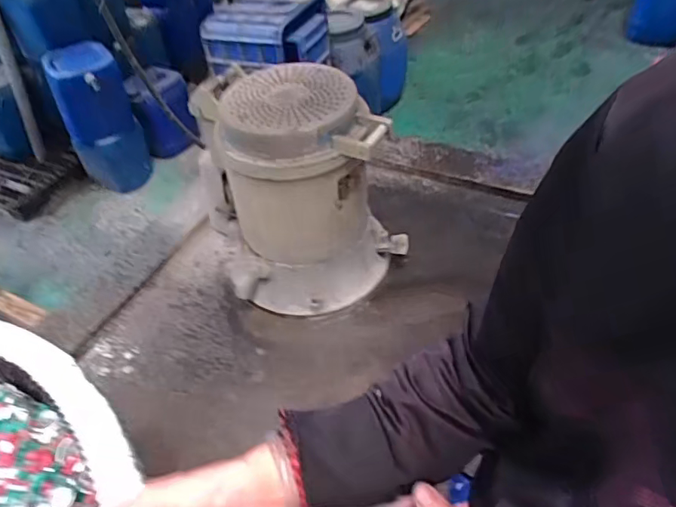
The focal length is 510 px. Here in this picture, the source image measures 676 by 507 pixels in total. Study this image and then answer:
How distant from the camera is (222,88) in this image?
5.059 feet

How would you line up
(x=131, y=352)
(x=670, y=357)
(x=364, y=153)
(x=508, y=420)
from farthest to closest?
(x=131, y=352) > (x=364, y=153) > (x=508, y=420) > (x=670, y=357)

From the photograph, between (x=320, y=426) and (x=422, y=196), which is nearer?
(x=320, y=426)

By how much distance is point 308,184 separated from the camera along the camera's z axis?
147.5cm

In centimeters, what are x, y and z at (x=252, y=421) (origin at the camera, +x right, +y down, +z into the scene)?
(-25.3, 49.1, 148.4)

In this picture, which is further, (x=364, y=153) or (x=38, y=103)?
(x=38, y=103)

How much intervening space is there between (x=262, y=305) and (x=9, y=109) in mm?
1671

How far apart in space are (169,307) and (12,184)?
1.267 m

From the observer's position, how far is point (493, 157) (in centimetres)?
238.6

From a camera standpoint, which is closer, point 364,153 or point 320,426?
point 320,426

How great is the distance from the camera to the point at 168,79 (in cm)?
239.8

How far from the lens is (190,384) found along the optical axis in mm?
1613

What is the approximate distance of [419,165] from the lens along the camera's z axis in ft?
7.631

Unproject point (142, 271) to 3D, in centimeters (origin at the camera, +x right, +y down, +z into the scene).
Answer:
(-74.0, 6.8, 187.7)

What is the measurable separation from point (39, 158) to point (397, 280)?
1.841 m

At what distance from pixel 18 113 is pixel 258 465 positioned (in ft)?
8.496

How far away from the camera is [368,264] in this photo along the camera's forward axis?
182.8 centimetres

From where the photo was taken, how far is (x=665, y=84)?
0.203 metres

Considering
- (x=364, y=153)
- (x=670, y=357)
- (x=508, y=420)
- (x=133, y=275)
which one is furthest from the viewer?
(x=133, y=275)

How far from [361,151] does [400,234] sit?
568 millimetres

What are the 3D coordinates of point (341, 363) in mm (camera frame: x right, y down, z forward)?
(8, 364, 1696)

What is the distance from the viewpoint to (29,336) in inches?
26.78

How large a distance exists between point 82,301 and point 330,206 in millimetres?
963
